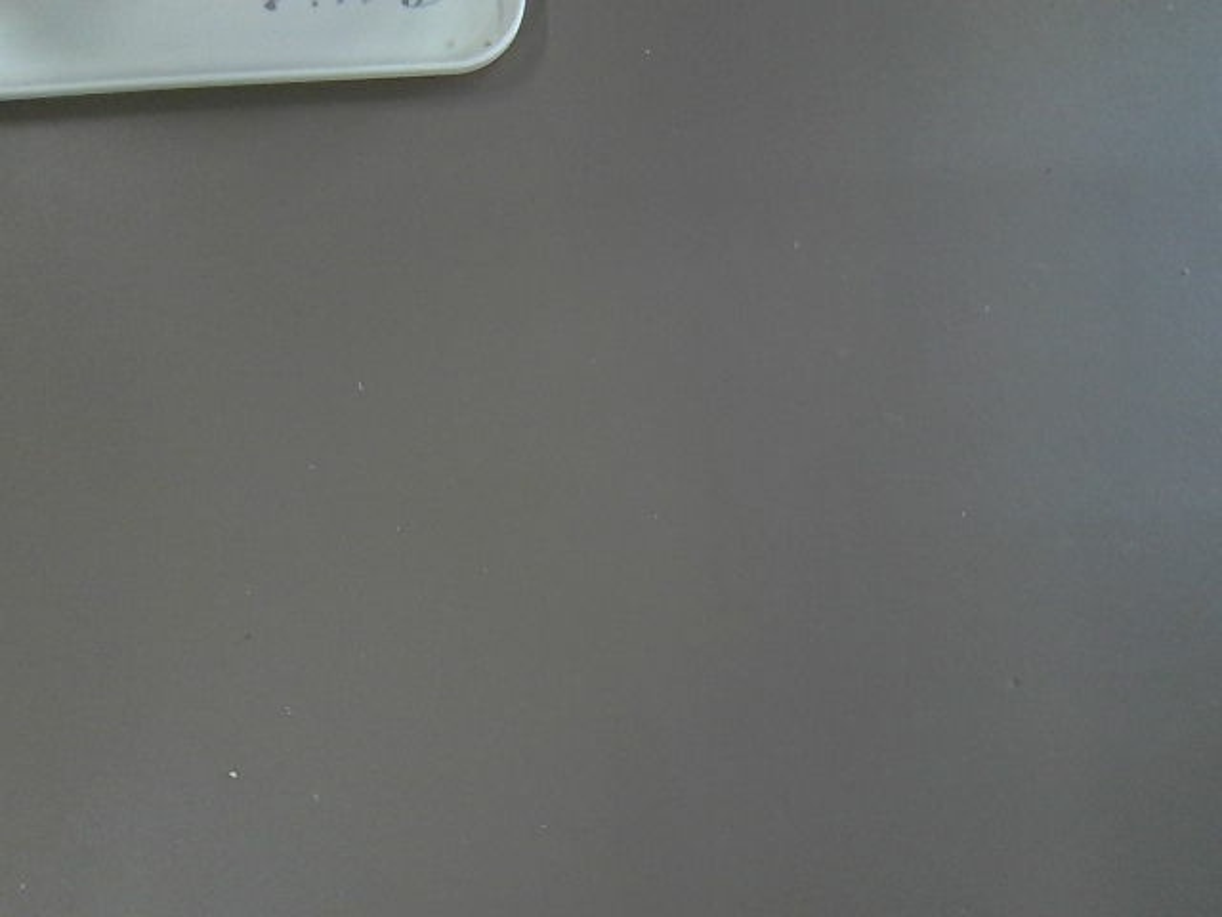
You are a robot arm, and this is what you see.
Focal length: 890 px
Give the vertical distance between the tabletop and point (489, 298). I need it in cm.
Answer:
0.0
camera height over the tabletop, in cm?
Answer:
40.5
